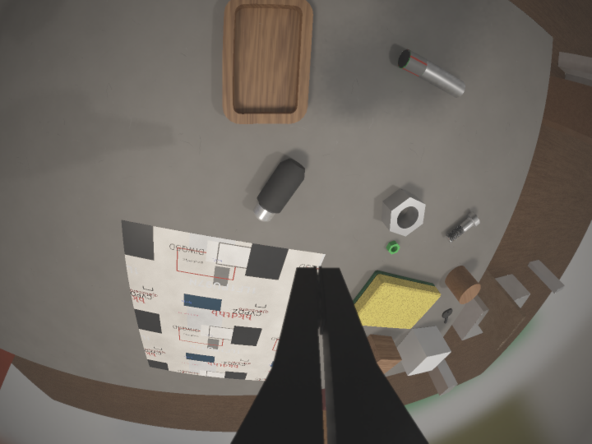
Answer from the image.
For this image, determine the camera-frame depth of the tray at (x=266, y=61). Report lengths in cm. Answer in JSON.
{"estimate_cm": 16.5}
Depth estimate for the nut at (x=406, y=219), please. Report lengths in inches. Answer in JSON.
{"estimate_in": 9.8}
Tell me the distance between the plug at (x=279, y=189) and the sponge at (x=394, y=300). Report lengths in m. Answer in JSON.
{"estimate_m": 0.202}
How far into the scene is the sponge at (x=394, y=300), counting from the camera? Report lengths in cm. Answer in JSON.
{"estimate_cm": 29.1}
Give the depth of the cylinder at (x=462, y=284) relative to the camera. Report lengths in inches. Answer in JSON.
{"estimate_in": 11.7}
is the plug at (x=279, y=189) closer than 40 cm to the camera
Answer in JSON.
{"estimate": true}
